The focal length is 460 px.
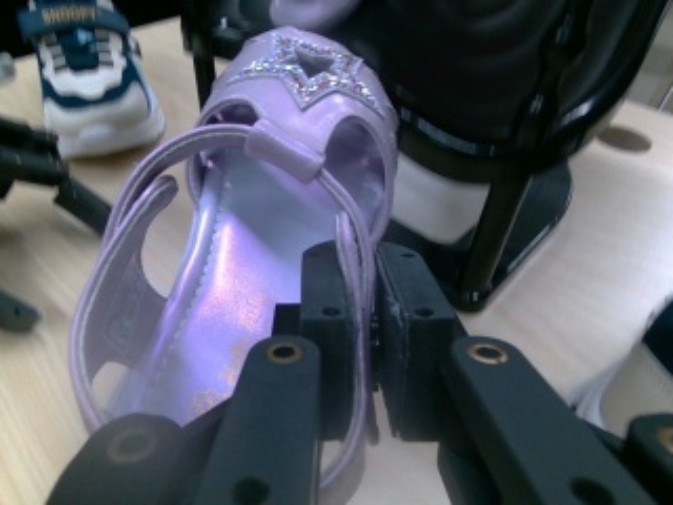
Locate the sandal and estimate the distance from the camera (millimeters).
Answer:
(238, 243), 144 millimeters

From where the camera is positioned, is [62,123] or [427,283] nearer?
[427,283]

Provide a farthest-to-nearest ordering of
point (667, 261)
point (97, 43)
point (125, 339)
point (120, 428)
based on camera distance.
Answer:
point (97, 43) → point (667, 261) → point (125, 339) → point (120, 428)

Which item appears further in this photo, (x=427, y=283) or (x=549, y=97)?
(x=549, y=97)

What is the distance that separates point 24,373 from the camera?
220 mm

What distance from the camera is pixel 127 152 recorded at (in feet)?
1.207

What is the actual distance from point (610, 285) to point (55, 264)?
0.343 metres

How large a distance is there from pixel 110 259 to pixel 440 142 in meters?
0.146

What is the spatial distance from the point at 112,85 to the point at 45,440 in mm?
271

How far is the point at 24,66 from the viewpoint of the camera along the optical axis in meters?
0.473

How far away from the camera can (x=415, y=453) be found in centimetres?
20.4

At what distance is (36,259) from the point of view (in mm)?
277

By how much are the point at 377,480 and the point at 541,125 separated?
6.45 inches

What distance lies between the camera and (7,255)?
0.910ft

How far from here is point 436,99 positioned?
8.46 inches

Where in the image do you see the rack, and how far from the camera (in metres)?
[493, 85], 0.199 metres

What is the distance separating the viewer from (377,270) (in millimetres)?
99

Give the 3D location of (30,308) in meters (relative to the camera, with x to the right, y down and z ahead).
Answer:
(-0.158, 0.029, 0.227)

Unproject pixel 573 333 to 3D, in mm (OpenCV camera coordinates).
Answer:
(130, 45, 257)
